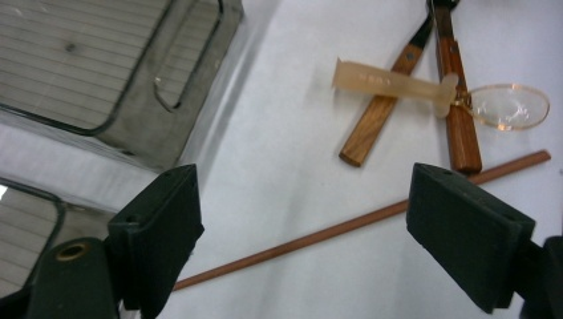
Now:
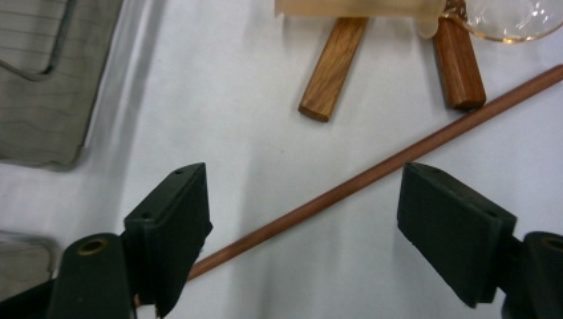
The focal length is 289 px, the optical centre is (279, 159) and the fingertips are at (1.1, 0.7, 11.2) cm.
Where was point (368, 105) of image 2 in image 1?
[391, 159]
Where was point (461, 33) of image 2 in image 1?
[467, 117]
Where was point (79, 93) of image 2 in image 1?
[184, 122]
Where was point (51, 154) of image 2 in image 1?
[162, 161]
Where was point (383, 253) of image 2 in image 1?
[390, 273]
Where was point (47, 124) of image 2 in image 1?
[162, 140]
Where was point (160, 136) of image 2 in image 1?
[234, 159]
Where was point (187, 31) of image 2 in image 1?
[264, 87]
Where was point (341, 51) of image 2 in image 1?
[376, 118]
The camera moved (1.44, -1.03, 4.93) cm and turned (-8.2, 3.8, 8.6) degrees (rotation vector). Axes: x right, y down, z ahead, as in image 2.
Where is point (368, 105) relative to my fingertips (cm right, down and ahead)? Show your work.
In image 1: (391, 159)
Lens distortion: small
Without the rotation = (391, 159) rotated by (8.2, -3.8, -8.6) degrees = (367, 103)
Disparity in y = 103 − 105 = -2 px, too small to triangulate
Estimated depth ≈ 14.4 cm
Right of the camera = (x − centre x) × depth / focal length = (368 − 279) × 14.4 / 289 = 4.4 cm
Down from the camera = (y − centre y) × depth / focal length = (105 − 159) × 14.4 / 289 = -2.7 cm
From the fingertips = (right, down, depth) − fingertips = (4.4, -2.7, 14.4) − (1.1, 0.7, 11.2) = (3.3, -3.4, 3.2) cm
Between the fingers? no
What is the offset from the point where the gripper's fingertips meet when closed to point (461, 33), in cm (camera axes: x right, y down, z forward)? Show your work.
In image 1: (467, 117)
Lens distortion: small
Without the rotation = (467, 117) rotated by (8.2, -3.8, -8.6) degrees = (436, 50)
Disparity in x = 436 − 461 = -25 px
Pixels from centre = 436 − 279 = 157 px
Depth = (focal length × move right − pixels from centre × move ahead) / disparity = (289 × 1.44 − 157 × 4.93) / (-25) = (416.16 − 774.01) / (-25) = -357.85 / (-25) = 14.3 cm
Right of the camera = (x − centre x) × depth / focal length = (461 − 279) × 14.3 / 289 = 9.0 cm
Down from the camera = (y − centre y) × depth / focal length = (33 − 159) × 14.3 / 289 = -6.2 cm
From the fingertips = (right, down, depth) − fingertips = (9.0, -6.2, 14.3) − (1.1, 0.7, 11.2) = (7.9, -6.9, 3.1) cm
Between the fingers? no
